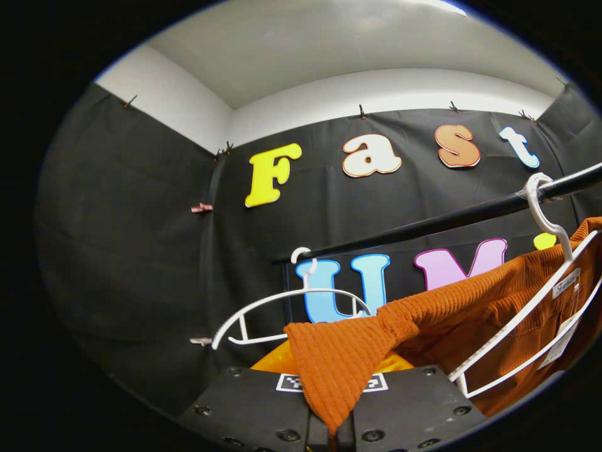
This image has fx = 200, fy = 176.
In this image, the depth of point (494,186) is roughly 45.7 cm.
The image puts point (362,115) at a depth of 80.6 cm.
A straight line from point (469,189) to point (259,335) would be 101.5 cm long.
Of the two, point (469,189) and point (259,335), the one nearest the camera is point (469,189).
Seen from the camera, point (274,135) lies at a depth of 100.9 cm.
